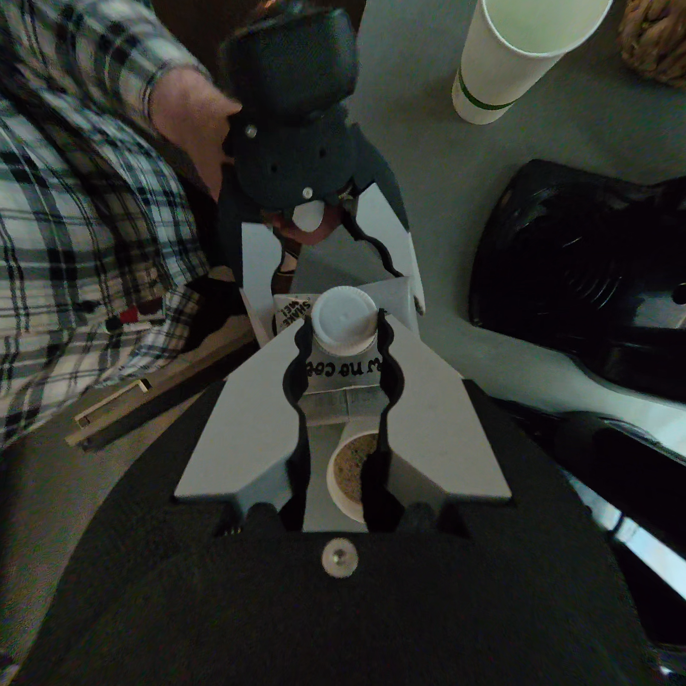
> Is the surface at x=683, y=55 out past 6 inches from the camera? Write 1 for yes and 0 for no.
1
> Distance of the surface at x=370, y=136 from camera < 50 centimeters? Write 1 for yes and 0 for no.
1
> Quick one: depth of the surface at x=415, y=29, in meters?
0.311 meters
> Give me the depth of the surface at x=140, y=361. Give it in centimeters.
41.4 centimeters
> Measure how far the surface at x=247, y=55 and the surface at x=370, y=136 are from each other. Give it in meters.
0.273 meters
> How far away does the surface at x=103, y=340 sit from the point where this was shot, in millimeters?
313 millimeters
